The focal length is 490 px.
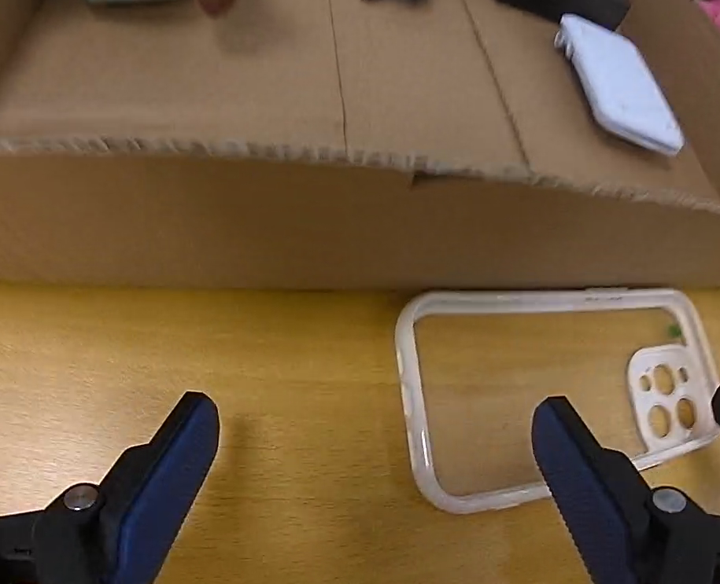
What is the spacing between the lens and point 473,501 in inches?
5.65

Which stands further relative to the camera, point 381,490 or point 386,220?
point 381,490

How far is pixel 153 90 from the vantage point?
181mm

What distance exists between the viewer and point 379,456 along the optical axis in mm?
145

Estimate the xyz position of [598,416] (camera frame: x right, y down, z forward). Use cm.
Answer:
(9.2, 5.0, 16.8)

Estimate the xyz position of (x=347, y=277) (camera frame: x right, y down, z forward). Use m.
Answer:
(-0.004, -0.004, 0.146)

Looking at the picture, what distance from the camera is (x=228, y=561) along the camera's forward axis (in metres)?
0.121

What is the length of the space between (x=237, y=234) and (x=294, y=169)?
34mm

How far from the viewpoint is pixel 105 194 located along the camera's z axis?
0.089 metres

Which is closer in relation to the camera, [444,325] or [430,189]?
[430,189]

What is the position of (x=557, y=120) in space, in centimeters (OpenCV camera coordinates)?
(10.8, -9.3, 23.8)

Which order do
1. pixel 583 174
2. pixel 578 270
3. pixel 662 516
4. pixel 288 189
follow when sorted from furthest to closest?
pixel 583 174 → pixel 578 270 → pixel 288 189 → pixel 662 516

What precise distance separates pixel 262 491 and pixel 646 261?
0.152 meters

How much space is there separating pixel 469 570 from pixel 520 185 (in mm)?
118

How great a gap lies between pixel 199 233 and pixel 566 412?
0.313ft

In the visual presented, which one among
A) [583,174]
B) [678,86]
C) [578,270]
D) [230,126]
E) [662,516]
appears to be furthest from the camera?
[678,86]

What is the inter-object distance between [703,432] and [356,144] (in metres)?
0.205

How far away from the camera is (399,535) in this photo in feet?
0.444

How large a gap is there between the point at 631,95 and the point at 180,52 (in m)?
0.244

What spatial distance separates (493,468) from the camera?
0.496 ft

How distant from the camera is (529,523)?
145 millimetres

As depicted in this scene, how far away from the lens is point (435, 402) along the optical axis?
157 millimetres

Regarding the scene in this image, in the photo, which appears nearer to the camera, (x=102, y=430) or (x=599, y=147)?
(x=102, y=430)
